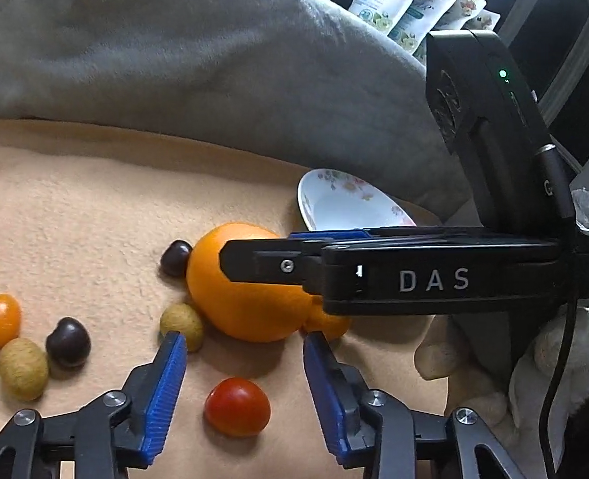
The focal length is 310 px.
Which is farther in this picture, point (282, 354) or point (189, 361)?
point (282, 354)

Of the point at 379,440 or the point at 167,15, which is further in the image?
the point at 167,15

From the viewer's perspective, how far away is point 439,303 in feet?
0.26

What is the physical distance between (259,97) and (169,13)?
10.7 cm

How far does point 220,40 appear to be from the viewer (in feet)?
0.67

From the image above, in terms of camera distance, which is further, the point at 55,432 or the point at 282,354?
the point at 282,354

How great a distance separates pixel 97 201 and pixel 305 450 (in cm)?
21.7

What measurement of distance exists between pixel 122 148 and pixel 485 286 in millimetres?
271

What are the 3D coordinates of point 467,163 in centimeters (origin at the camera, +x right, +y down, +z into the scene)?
(8.0, -3.5, 12.5)

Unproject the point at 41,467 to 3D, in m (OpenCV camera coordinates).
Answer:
(-0.059, 0.055, 0.041)

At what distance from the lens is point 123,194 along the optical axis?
21.0 cm

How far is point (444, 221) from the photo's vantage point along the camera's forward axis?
524 mm

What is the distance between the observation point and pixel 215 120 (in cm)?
25.5

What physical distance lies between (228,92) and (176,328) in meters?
0.19

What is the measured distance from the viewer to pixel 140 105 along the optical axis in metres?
0.22

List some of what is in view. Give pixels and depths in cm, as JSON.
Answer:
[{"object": "red cherry tomato", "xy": [238, 406], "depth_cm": 13.0}, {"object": "grey blanket", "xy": [99, 46], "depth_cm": 17.0}, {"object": "orange", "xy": [247, 307], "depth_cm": 15.4}]

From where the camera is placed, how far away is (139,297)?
166 mm

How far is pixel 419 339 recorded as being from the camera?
0.27m
